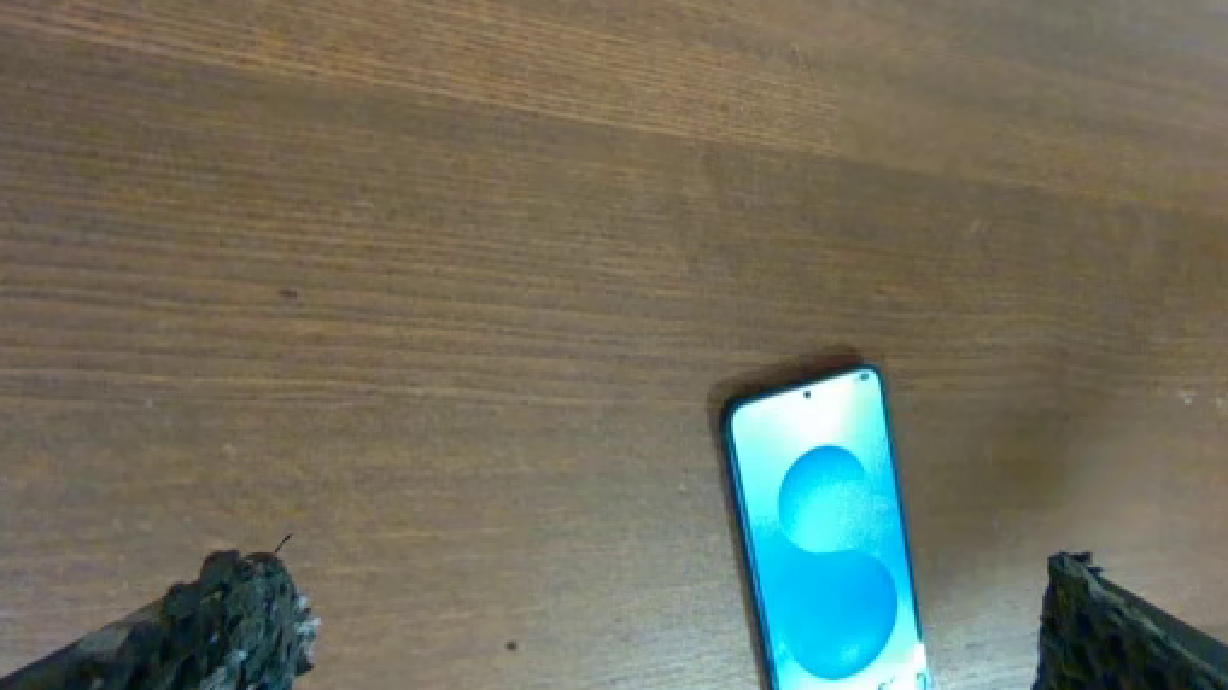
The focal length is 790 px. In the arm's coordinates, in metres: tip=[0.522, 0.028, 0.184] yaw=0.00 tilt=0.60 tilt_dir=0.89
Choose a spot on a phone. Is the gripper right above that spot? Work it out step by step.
Phone: pixel (809, 437)
Spot straight below the gripper: (458, 422)
Offset right in the image ≈ 0.136 m
Offset up in the image ≈ -0.009 m
Image right, in the arm's axes = (cos(yaw), sin(yaw)) = (cos(0.00), sin(0.00)) = (1.000, 0.000)
Image up, in the arm's axes = (-sin(yaw), cos(yaw)) = (0.000, 1.000)
Move = offset right × image right + offset up × image up = 0.136 × (1.000, 0.000) + (-0.009) × (0.000, 1.000) = (0.136, -0.009) m
Target = tip + move = (0.522, 0.028) + (0.136, -0.009) = (0.658, 0.019) m
Distance to move = √(0.136² + (-0.009)²) = 0.136 m
Lined up (within 0.02 m)? 0.136 ≥ 0.02, so no
